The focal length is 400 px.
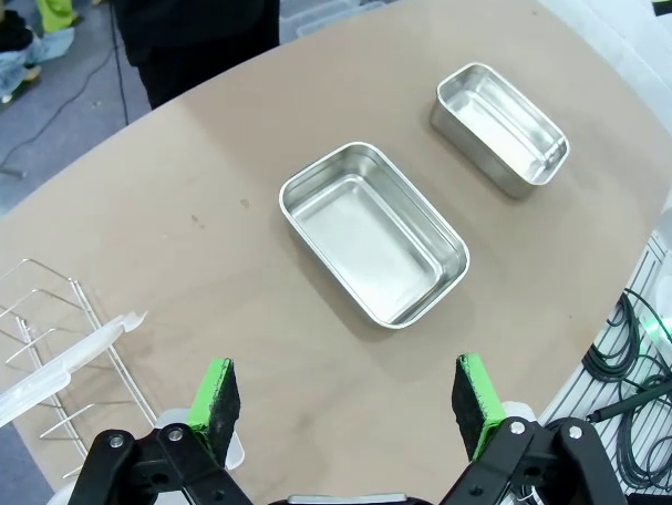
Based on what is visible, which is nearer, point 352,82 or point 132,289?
point 132,289

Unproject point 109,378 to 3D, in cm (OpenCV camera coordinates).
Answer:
(-23.2, 12.9, 35.1)

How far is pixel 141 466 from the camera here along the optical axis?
0.276ft

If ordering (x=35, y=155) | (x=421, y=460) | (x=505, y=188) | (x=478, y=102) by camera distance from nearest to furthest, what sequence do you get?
1. (x=421, y=460)
2. (x=505, y=188)
3. (x=478, y=102)
4. (x=35, y=155)

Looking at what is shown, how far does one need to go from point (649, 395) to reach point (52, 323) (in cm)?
90.7

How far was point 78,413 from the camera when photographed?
327 mm

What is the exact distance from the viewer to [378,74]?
0.528 meters

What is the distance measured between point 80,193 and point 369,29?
0.481 m

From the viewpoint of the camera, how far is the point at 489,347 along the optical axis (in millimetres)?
418

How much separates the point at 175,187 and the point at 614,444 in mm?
797

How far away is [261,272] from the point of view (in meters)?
0.412

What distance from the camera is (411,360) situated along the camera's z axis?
40.2 cm

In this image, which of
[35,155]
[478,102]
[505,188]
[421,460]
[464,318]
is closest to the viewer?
[421,460]

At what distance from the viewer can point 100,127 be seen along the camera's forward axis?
1409 mm

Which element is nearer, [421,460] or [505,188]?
[421,460]

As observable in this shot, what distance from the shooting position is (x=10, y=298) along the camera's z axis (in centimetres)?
35.8

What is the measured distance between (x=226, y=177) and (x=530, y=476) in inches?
16.72

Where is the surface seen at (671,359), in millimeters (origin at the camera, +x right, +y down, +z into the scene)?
(675, 215, 581)

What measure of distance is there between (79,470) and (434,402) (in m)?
0.382

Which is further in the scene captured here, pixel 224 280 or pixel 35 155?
pixel 35 155

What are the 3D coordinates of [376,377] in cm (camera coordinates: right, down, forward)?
(4.2, 12.6, 39.2)

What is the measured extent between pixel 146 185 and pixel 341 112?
0.259 m

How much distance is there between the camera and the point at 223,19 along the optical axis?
1.728 ft
